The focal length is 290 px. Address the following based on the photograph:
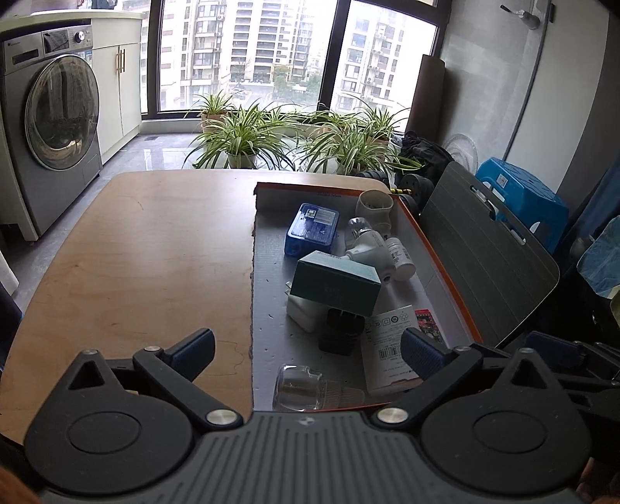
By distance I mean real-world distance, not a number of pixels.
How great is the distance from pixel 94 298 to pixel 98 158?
4.219 ft

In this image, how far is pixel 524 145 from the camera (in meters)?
0.927

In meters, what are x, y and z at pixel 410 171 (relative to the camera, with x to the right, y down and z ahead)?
(0.500, -0.468, 1.310)

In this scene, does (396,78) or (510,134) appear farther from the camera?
(396,78)

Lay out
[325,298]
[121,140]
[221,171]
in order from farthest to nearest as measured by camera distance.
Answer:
[121,140] > [221,171] > [325,298]

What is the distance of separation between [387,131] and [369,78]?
0.451 meters

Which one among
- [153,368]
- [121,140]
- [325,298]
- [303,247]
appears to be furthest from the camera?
[121,140]

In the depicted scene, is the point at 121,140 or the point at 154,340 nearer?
the point at 154,340

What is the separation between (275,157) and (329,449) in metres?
1.354

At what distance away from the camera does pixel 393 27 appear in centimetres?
135.6

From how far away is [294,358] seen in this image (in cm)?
26.7

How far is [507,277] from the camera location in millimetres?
640

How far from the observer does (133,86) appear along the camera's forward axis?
130.6cm

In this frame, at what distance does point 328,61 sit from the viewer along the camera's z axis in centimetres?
151.0

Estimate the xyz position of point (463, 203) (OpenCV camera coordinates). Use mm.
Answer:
(492, -201, 815)

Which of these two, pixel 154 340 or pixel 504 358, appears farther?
pixel 154 340

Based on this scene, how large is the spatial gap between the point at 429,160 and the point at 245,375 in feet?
4.439

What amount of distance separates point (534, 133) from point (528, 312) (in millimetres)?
846

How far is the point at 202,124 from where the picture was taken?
4.873 ft

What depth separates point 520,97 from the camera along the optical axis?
88.5cm

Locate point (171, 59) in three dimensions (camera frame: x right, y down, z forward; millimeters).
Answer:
(-905, -1361, 1380)

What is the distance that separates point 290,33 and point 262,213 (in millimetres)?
1673

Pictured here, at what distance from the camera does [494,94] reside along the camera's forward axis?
105.5 centimetres
